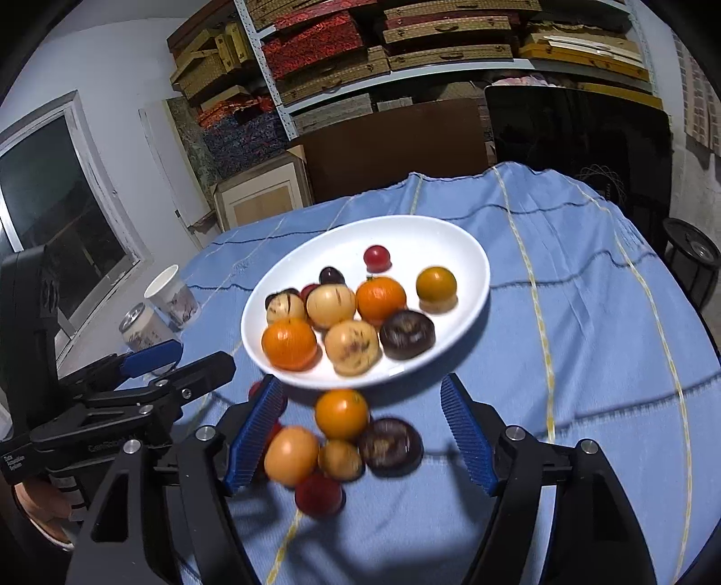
1. closer one? point x=405, y=436 / point x=454, y=156
A: point x=405, y=436 B: point x=454, y=156
A: point x=405, y=436
2. Does point x=408, y=534 or point x=445, y=172 sit farther from the camera?
A: point x=445, y=172 B: point x=408, y=534
A: point x=445, y=172
3. what is distance between point x=454, y=156 and point x=405, y=436
A: 46.6 inches B: 73.3 inches
A: 46.6 inches
